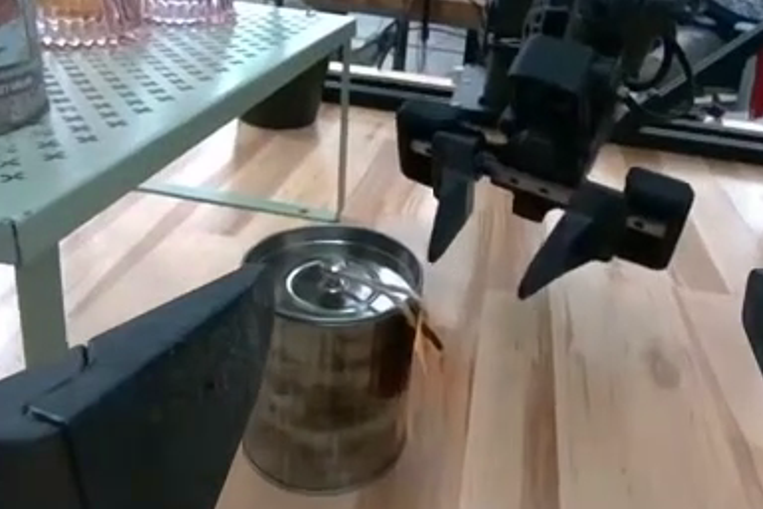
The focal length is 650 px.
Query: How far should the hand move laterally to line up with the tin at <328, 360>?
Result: Left: 0.058 metres.
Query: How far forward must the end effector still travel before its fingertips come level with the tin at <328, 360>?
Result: 0.110 metres.
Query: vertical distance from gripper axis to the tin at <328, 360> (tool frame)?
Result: Down: 0.085 metres.
